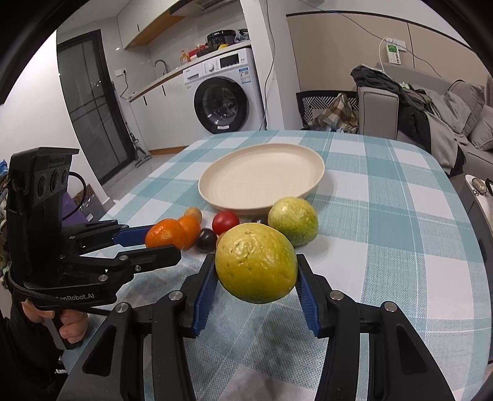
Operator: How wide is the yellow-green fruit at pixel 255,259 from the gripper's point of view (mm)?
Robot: 43
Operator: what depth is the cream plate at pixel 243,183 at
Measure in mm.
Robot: 301
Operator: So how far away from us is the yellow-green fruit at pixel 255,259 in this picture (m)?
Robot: 0.087
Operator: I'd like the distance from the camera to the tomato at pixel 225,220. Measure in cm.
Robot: 20.7
